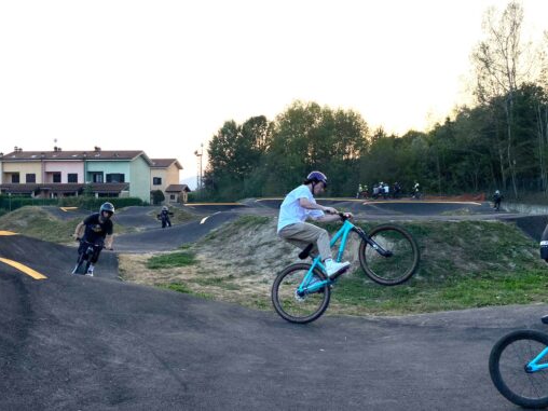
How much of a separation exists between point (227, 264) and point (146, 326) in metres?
11.7

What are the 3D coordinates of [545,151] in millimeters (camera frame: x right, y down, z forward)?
(24557, -4879, 51829)

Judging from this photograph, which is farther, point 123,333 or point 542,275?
point 542,275

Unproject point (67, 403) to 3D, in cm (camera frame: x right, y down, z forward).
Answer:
(-169, 162, 470)

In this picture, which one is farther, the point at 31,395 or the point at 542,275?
the point at 542,275

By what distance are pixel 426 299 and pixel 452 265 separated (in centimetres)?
286

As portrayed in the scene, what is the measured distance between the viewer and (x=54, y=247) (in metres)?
18.9

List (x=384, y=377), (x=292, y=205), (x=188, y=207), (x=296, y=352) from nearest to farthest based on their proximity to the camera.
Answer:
(x=384, y=377) < (x=296, y=352) < (x=292, y=205) < (x=188, y=207)

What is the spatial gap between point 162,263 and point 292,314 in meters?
11.8

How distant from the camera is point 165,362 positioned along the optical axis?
6018mm

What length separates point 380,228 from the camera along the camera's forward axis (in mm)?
8866

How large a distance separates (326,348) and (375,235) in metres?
2.25

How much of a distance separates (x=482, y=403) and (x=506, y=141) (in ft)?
177

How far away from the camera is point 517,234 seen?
57.0ft

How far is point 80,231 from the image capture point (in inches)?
496

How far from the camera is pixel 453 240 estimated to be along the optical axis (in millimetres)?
15862

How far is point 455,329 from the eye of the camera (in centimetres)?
813

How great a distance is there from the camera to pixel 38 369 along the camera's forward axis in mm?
5278

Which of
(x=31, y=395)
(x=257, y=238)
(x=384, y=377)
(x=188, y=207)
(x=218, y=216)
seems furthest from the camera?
(x=188, y=207)

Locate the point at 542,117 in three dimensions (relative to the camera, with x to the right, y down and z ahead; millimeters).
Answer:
(25884, -8538, 55291)

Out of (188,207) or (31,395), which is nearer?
(31,395)

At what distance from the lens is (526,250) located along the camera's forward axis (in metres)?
16.3

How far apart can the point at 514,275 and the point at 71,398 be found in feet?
40.9
